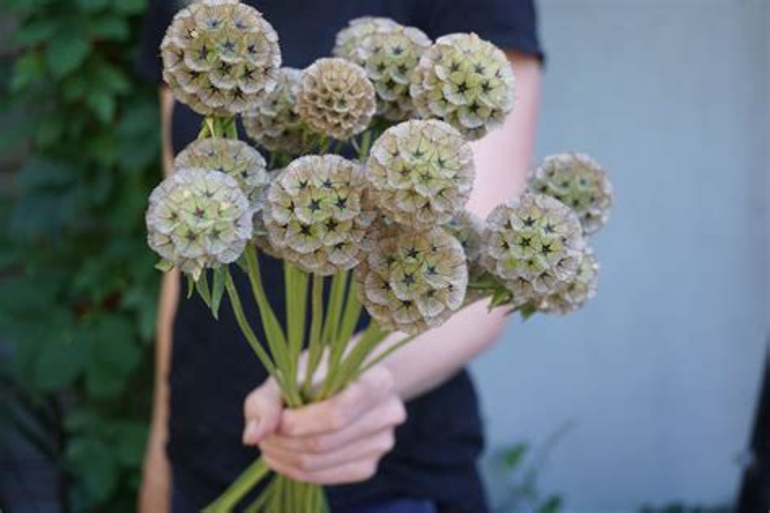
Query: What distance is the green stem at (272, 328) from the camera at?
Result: About 1.049 m
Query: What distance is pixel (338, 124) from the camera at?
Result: About 0.973 m
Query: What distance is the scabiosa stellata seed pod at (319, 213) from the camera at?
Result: About 0.910 m
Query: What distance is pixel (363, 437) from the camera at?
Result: About 1.174 m
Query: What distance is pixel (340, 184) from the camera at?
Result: About 0.912 m
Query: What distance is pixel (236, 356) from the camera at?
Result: About 1.341 m
